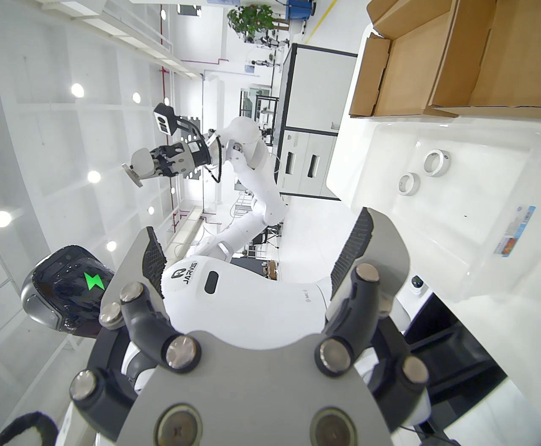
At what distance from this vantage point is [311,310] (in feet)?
1.455

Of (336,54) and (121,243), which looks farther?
(121,243)

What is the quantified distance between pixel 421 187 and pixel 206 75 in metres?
6.971

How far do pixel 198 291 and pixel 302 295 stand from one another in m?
0.239

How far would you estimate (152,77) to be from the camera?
5.346 m

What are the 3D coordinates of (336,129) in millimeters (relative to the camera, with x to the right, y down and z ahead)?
(404, -458, 1033)

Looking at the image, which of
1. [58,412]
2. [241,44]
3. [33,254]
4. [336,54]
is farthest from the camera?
[241,44]

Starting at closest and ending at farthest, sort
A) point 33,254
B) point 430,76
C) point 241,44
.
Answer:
point 430,76 < point 33,254 < point 241,44

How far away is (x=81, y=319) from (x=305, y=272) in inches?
132.04

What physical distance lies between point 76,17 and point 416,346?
5.537 meters

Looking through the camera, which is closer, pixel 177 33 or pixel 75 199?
pixel 75 199

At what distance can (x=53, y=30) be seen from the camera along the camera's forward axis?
274.5 centimetres

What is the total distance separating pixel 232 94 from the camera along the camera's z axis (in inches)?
231.80

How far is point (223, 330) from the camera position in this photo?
14.55 inches

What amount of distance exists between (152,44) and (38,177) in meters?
3.514

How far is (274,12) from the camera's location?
374.0 cm

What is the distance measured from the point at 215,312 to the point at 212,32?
717.6 centimetres

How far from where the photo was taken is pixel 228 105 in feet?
19.729

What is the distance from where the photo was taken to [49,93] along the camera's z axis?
2.912m

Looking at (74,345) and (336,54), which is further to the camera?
(74,345)

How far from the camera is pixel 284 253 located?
4.964m

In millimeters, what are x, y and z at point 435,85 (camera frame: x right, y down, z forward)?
(285, -211, 294)

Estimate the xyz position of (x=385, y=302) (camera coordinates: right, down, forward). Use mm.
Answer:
(47, 31, 72)
